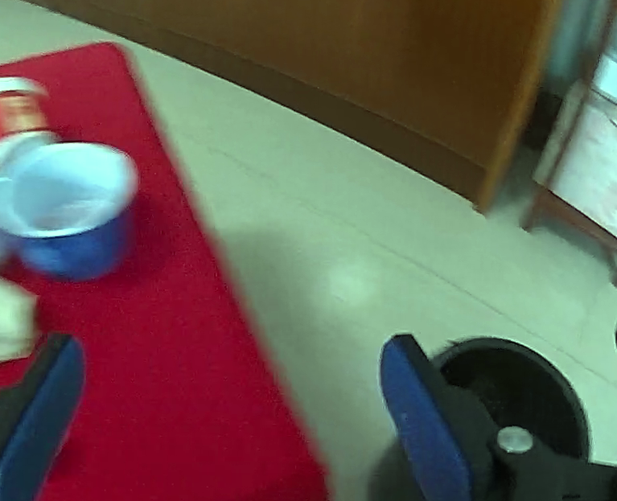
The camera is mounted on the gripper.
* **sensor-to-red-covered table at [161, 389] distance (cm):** 24.1
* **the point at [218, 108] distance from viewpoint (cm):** 128.1
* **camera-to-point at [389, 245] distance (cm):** 100.6
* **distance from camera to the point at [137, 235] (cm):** 31.2
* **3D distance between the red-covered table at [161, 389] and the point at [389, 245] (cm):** 80.7
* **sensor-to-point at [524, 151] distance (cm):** 135.3
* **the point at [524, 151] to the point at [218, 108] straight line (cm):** 90.6
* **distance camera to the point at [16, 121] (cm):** 30.3
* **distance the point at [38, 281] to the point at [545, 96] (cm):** 138.1
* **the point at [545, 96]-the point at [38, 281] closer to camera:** point at [38, 281]
